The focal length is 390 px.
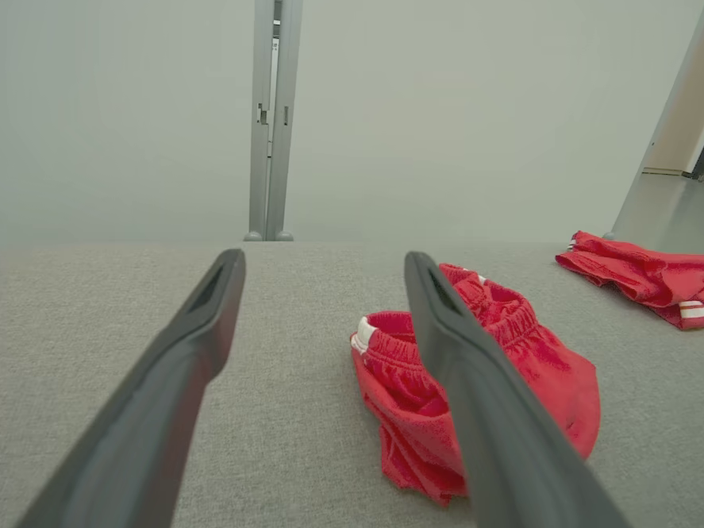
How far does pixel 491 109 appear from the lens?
84.9 centimetres

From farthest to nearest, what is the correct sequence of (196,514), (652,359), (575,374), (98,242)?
1. (98,242)
2. (652,359)
3. (575,374)
4. (196,514)

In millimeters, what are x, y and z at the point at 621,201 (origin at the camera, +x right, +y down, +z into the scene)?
(722, -171, 1093)

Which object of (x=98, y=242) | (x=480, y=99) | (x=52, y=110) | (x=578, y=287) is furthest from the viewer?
(x=480, y=99)

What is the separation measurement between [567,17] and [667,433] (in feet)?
2.73

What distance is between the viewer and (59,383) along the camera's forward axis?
24.7 centimetres

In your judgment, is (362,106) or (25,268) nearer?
(25,268)

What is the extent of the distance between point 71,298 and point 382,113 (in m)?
0.65

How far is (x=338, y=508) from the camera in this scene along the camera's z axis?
0.22 m

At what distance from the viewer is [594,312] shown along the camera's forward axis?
44.6 centimetres

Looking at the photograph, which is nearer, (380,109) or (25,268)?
(25,268)

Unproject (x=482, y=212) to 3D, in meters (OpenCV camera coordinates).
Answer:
(0.318, -0.129, 0.978)

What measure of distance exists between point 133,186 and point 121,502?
0.77 metres

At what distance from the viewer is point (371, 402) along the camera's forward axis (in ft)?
0.84

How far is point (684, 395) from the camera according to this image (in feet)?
1.15

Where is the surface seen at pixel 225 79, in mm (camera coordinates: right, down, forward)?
(-225, -333, 653)

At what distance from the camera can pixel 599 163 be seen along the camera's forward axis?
39.99 inches

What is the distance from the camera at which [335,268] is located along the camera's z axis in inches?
17.54

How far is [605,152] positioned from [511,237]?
30.9 centimetres

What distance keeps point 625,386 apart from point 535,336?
15.3 centimetres

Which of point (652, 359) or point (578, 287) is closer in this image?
point (652, 359)

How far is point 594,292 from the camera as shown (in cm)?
49.3

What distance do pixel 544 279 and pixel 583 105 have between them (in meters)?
0.64
